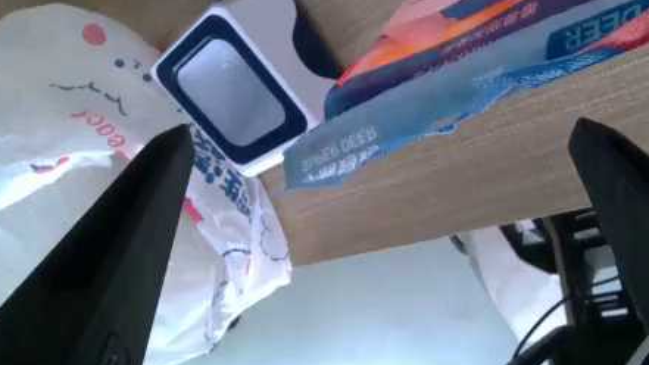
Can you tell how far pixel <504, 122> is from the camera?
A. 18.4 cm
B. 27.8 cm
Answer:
B.
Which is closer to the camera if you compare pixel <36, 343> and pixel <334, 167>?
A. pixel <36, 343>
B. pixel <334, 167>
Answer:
A.
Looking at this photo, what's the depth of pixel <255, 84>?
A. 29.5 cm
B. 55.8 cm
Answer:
A.
